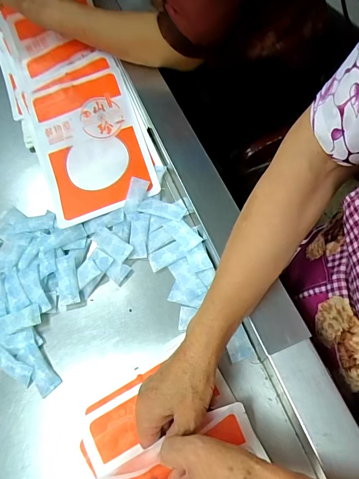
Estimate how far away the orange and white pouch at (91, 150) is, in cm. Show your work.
Endpoints: (64, 84), (107, 211)
Actual size ≈ 22.1 cm
Size in the image = √((107 − 64)² + (211 − 84)²) = 134 px
Focal length ≈ 330 px
Depth = focal length × actual size / size in the image = 330 × 22.1 / 134 = 54.4 cm
